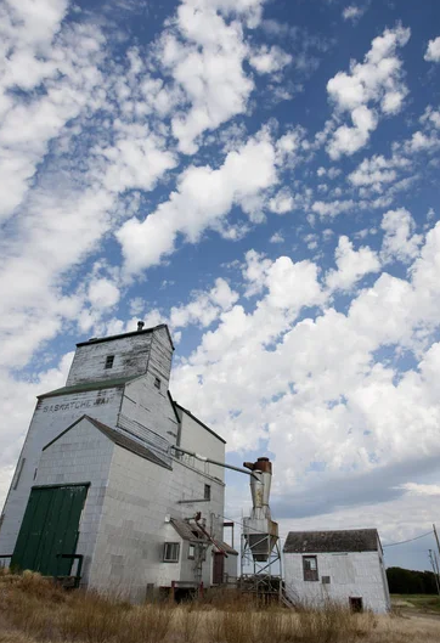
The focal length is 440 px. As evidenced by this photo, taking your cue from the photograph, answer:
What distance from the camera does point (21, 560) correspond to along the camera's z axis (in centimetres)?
1843

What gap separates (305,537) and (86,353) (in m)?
20.9

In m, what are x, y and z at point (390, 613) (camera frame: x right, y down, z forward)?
(9.97, 17.14, 25.59)

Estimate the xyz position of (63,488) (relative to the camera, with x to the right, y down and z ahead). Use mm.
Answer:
(-7042, 7579, 19565)

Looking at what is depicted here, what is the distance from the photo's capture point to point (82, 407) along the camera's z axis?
83.1 feet

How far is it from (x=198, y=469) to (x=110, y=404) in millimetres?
10395

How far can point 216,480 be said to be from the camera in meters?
34.3

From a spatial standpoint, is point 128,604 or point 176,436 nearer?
point 128,604

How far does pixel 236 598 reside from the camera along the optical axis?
12.5 metres

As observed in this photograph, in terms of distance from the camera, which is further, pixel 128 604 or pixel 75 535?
pixel 75 535

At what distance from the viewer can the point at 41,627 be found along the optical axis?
916cm

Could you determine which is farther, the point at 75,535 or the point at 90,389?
the point at 90,389

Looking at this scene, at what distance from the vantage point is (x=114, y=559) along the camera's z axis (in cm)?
1884

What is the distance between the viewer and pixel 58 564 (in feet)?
57.8

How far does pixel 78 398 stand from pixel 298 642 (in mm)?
18638

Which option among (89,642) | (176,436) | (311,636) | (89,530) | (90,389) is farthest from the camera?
(176,436)

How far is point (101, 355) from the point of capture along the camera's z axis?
97.6 ft

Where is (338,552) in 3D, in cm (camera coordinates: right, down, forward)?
(806, 1584, 2980)

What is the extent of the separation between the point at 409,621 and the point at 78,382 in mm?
22759

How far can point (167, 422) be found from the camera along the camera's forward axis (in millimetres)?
29627

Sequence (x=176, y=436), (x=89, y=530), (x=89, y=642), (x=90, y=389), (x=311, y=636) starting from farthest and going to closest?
1. (x=176, y=436)
2. (x=90, y=389)
3. (x=89, y=530)
4. (x=311, y=636)
5. (x=89, y=642)

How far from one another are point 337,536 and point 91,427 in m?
20.7

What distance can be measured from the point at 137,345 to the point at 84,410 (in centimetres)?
578
